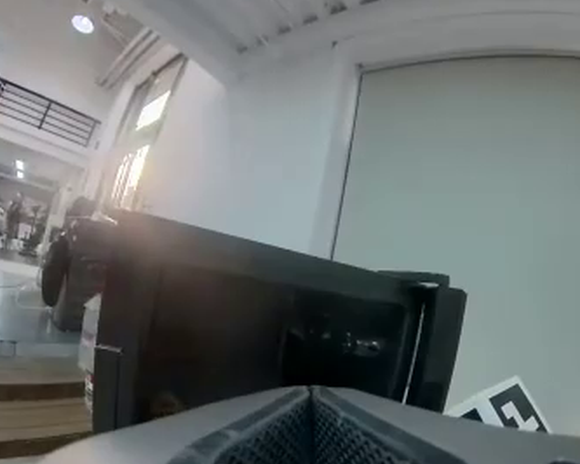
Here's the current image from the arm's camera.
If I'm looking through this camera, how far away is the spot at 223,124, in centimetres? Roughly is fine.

234 cm

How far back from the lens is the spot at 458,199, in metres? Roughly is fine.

1.30 m

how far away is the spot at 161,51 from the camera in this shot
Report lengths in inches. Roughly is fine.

193 in

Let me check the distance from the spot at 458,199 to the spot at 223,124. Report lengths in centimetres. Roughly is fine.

202 cm

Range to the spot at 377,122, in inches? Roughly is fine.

67 in

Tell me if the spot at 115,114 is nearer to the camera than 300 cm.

nope

